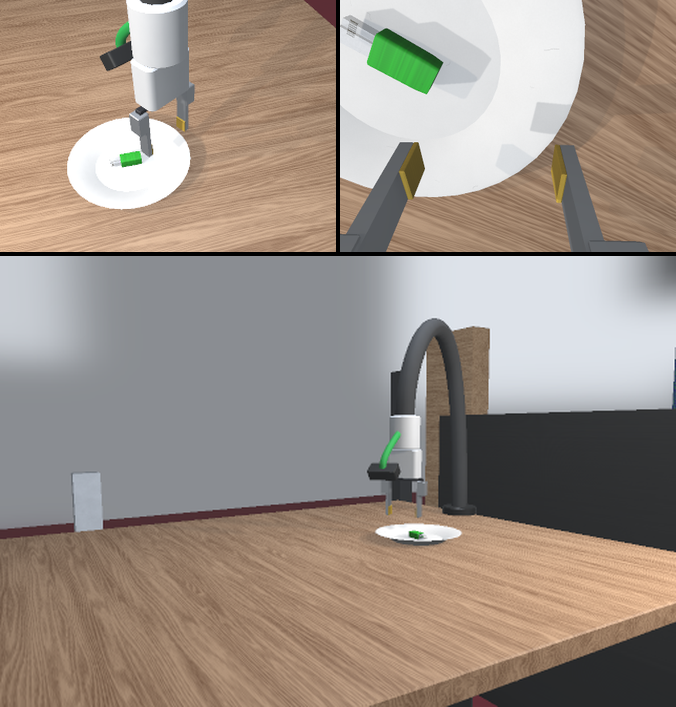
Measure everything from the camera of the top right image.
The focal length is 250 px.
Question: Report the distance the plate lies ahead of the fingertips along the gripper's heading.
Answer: 3.9 cm more.

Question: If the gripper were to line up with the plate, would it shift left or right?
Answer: I'd say left.

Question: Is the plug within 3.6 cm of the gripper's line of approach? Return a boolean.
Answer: false

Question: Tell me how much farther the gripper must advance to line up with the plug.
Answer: Around 2.6 cm forward.

